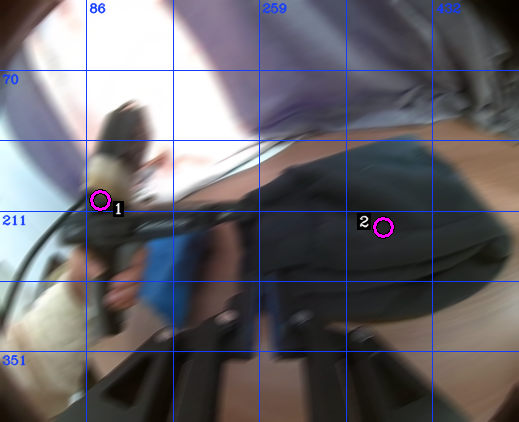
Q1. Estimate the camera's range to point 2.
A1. ~129 millimeters

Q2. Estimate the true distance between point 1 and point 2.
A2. ~195 millimeters

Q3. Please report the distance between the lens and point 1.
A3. ~95 millimeters

